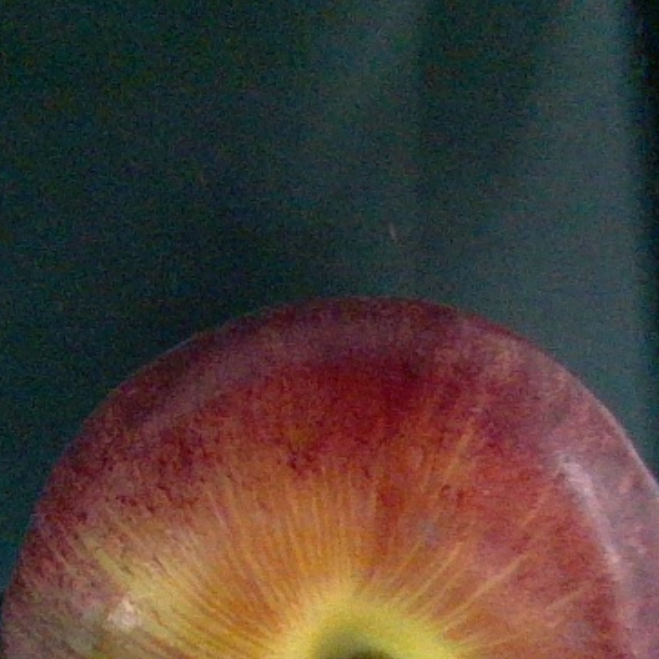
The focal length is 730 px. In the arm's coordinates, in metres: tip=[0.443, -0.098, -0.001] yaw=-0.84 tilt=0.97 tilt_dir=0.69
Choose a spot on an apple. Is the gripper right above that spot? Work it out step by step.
Apple: pixel (353, 594)
Where the gripper would land: (323, 599)
Error right in the picture ≈ -0.002 m
Error up in the picture ≈ -0.009 m
Picture right, in the arm's axes = (cos(yaw), sin(yaw)) = (cos(-0.84), sin(-0.84)) = (0.667, -0.745)
Picture up, in the arm's axes = (-sin(yaw), cos(yaw)) = (0.745, 0.667)
Move = error right × picture right + error up × picture up = -0.002 × (0.667, -0.745) + (-0.009) × (0.745, 0.667) = (-0.008, -0.005) m
Goal = tip + move = (0.443, -0.098) + (-0.008, -0.005) = (0.435, -0.103) m
Distance to move = √((-0.008)² + (-0.005)²) = 0.009 m
Lined up (within 0.02 m)? 0.009 < 0.02, so yes
